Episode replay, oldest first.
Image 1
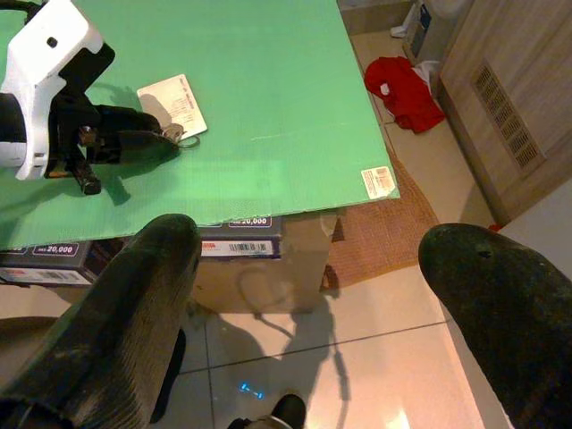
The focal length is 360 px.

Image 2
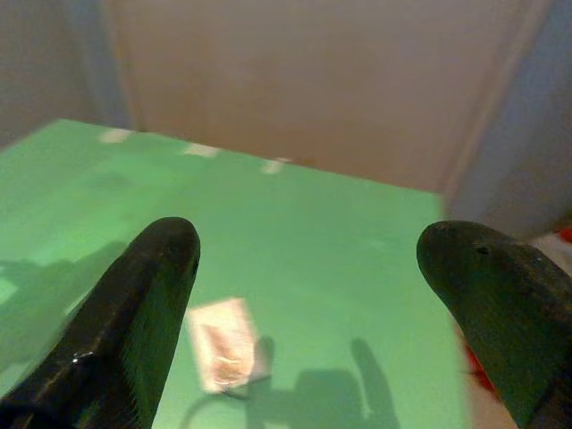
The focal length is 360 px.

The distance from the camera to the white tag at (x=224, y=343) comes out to 32.5 cm.
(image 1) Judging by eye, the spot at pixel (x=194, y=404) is 74.0 cm from the camera.
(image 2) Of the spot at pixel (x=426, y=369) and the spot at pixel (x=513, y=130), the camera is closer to the spot at pixel (x=426, y=369).
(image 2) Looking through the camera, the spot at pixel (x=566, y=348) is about 5.9 cm away.
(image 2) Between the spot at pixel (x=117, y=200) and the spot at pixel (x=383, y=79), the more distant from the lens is the spot at pixel (x=383, y=79).
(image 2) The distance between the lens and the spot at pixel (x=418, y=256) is 10.6 cm.
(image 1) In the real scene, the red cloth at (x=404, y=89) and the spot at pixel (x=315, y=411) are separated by 82.8 cm, point to point.
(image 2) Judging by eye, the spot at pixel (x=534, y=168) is 87.4 cm from the camera.
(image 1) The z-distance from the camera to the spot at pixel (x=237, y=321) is 80.3 cm.
